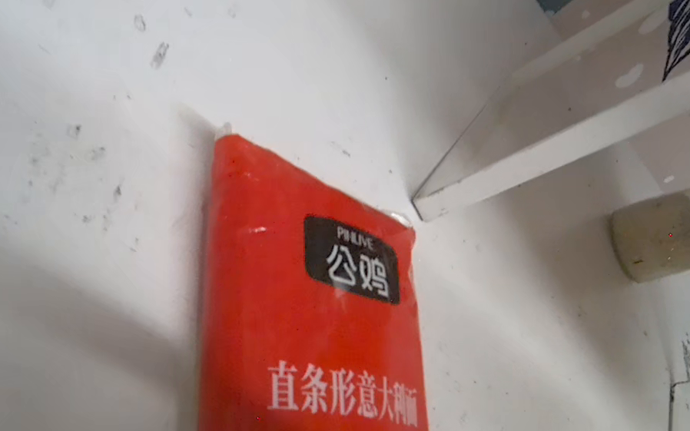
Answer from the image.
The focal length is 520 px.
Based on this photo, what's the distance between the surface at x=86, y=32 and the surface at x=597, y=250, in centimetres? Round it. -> Roughly 40 cm
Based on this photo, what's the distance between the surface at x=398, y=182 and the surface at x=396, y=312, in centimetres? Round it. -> Roughly 10 cm
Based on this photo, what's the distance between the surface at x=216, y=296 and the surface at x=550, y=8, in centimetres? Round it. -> Roughly 55 cm
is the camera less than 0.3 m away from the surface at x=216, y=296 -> Yes
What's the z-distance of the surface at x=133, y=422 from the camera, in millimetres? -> Roughly 121 mm
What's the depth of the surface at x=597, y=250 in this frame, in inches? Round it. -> Roughly 17 in
